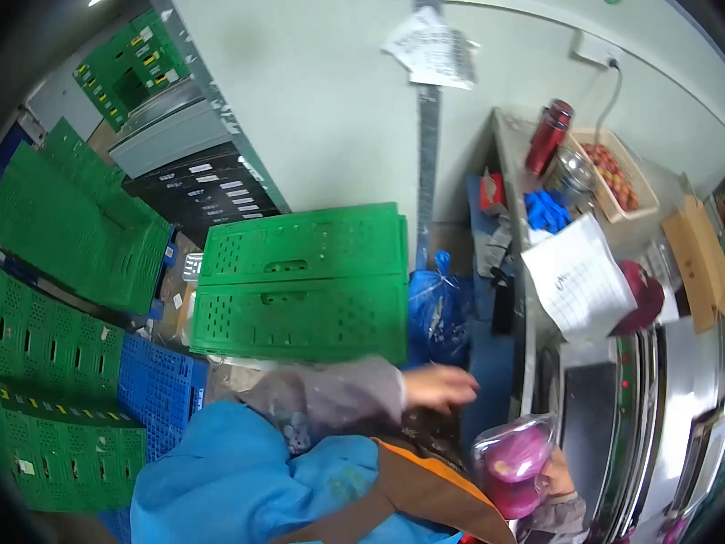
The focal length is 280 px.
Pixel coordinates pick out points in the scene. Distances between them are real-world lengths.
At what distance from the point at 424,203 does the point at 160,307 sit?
187.5cm

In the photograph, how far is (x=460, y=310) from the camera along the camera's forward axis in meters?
1.04

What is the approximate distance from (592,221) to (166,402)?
6.911 feet

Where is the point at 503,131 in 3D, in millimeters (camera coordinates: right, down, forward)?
(445, -441, 716)

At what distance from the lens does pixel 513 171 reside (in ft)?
2.08

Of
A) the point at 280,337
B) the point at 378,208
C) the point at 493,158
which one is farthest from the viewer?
the point at 493,158

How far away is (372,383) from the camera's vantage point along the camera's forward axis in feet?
1.00

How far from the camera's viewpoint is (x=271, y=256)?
0.74 meters

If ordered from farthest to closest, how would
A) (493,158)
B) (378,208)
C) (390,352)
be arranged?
(493,158)
(378,208)
(390,352)

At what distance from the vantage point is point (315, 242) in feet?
2.38

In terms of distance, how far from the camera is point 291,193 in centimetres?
69.7

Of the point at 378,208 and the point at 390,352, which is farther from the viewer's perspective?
the point at 378,208

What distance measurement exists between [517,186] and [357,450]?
680 millimetres

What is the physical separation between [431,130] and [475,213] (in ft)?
1.90

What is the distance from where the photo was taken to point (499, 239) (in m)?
0.86

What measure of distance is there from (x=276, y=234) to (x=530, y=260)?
2.148 ft

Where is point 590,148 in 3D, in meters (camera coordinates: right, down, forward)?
(0.757, -0.406, 0.622)

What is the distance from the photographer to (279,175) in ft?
2.05

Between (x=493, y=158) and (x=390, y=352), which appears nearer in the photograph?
(x=390, y=352)

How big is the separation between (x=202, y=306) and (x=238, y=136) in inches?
19.22

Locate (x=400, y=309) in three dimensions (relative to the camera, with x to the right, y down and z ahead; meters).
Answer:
(0.084, 0.084, 0.612)

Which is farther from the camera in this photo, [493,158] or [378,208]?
[493,158]

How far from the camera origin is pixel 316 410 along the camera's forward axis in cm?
28.9
